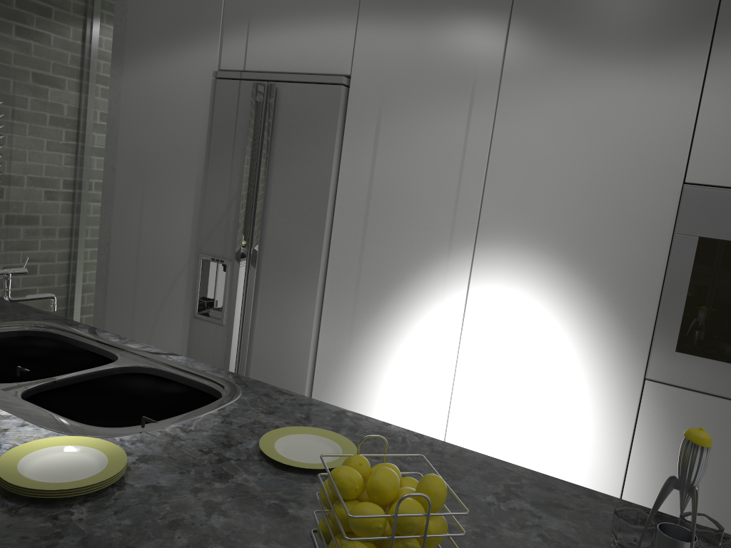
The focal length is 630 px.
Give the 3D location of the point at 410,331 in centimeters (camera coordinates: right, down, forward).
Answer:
(19, 24, 269)

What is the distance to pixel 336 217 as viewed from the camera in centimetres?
283

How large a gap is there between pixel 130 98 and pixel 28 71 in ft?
4.28

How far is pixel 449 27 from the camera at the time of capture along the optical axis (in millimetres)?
2525

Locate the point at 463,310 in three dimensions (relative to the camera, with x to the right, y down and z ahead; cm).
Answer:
(40, 15, 257)

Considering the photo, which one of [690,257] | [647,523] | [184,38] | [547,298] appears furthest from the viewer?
[184,38]

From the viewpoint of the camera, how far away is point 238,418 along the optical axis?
5.02 ft

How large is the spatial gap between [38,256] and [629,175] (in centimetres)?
396

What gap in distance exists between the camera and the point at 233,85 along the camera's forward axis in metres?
3.01

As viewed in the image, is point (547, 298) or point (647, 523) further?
point (547, 298)

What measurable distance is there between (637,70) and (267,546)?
1990 mm

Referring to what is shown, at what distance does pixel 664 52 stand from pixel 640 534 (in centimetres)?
170

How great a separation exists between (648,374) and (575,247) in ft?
1.70

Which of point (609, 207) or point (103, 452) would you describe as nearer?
point (103, 452)

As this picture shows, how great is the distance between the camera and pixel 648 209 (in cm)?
222

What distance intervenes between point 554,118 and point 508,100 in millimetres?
193

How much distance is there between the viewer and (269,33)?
9.65 feet

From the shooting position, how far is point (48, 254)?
4558mm

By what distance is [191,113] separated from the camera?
320cm

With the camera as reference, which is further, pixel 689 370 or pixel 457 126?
pixel 457 126

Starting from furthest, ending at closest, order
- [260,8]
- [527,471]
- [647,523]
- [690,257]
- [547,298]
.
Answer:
[260,8] → [547,298] → [690,257] → [527,471] → [647,523]

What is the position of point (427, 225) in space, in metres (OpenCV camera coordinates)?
(0.26, -0.20, 2.62)

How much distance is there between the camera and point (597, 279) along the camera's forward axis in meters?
2.32
